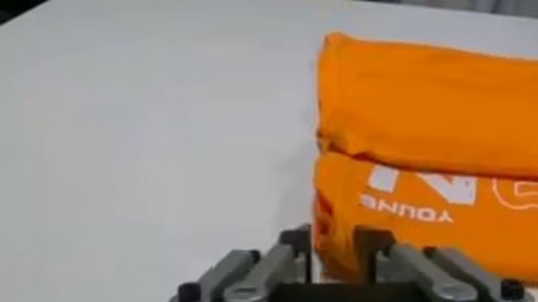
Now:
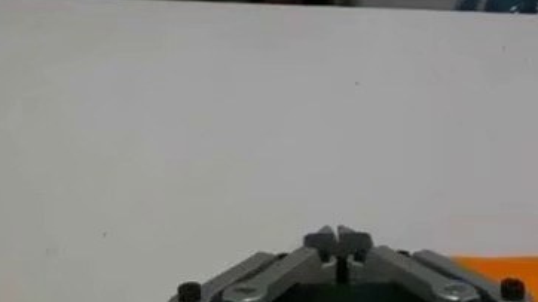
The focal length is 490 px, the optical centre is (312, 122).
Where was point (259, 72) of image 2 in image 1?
[299, 23]
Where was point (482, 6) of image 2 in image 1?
hidden
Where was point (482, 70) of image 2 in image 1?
[448, 35]
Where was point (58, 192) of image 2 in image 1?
[180, 54]
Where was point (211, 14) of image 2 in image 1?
out of view
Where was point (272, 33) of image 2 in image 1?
[310, 9]
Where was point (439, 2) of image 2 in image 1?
hidden
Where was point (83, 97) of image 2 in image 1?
[191, 23]
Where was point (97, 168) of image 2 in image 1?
[201, 48]
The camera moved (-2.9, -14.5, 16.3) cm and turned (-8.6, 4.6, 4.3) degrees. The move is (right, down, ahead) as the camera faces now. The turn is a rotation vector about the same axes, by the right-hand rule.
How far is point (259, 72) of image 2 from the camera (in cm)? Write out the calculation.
Match in image 1: (299, 23)
Lens distortion: small
With the camera's turn undone = (299, 23) rotated by (8.6, -4.6, -4.3) degrees = (247, -55)
Disparity in y = -55 - 72 = -127 px
Pixels from centre = -55 - 122 = -177 px
Depth = (focal length * move down - pixels from centre * move ahead) / disparity = (490 * (-14.5) - (-177) * 16.3) / (-127) = (-7105 - (-2885.1)) / (-127) = -4219.9 / (-127) = 33.2 cm
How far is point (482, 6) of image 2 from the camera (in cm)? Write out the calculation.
Match in image 1: hidden, so can't triangulate
Depth by eye ≈ 160.5 cm
